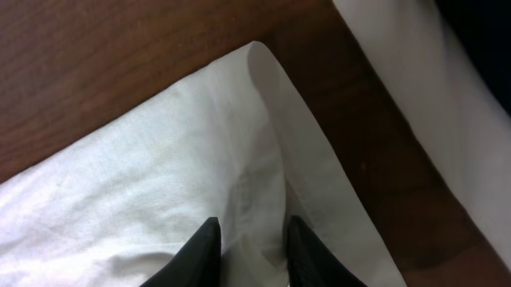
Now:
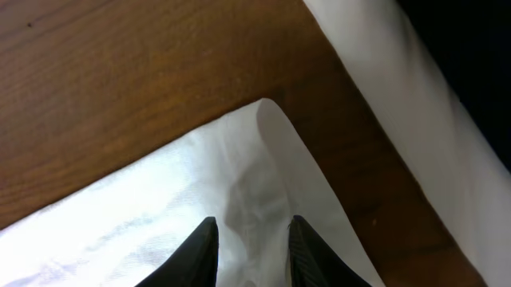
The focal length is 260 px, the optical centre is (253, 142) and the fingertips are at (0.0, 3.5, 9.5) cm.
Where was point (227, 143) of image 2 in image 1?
[217, 92]
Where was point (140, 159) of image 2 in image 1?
[124, 115]
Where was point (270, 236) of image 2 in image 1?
[263, 191]
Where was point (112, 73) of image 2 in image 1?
[87, 26]
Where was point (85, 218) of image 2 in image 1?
[69, 179]
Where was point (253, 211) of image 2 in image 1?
[245, 165]
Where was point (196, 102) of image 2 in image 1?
[179, 51]
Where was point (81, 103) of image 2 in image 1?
[55, 59]
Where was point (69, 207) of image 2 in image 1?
[51, 168]
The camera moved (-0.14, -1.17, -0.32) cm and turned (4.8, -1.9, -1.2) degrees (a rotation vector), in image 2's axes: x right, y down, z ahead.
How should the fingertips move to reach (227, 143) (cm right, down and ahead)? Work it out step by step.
In image 1: (217, 92)
Lens distortion: small
With the camera's turn undone = (217, 92) rotated by (-4.8, 1.9, 1.2) degrees = (227, 114)
Shift in y = 114 - 143 = -29 px
Pixels from centre = 114 - 142 = -28 px
Depth = (focal length * move down - pixels from centre * move ahead) / shift = (260 * (-1.17) - (-28) * (-0.32)) / (-29) = (-304.2 - 8.96) / (-29) = -313.16 / (-29) = 10.8 cm
Right of the camera = (x - centre x) * depth / focal length = (227 - 253) * 10.8 / 260 = -1.1 cm
Down from the camera = (y - centre y) * depth / focal length = (143 - 142) * 10.8 / 260 = 0.0 cm
From the fingertips = (right, down, depth) - fingertips = (-1.1, 0.0, 10.8) - (0.0, 3.5, 9.5) = (-1.1, -3.5, 1.3) cm
Between the fingers? no
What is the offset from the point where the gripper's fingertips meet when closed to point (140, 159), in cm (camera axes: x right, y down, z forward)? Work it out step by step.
In image 1: (124, 115)
Lens distortion: small
With the camera's turn undone = (124, 115) rotated by (-4.8, 1.9, 1.2) degrees = (136, 135)
Shift in y = 135 - 159 = -24 px
Pixels from centre = 135 - 142 = -7 px
Depth = (focal length * move down - pixels from centre * move ahead) / shift = (260 * (-1.17) - (-7) * (-0.32)) / (-24) = (-304.2 - 2.24) / (-24) = -306.44 / (-24) = 12.8 cm
Right of the camera = (x - centre x) * depth / focal length = (140 - 253) * 12.8 / 260 = -5.6 cm
Down from the camera = (y - centre y) * depth / focal length = (159 - 142) * 12.8 / 260 = 0.8 cm
From the fingertips = (right, down, depth) - fingertips = (-5.6, 0.8, 12.8) - (0.0, 3.5, 9.5) = (-5.6, -2.7, 3.3) cm
Between the fingers? no
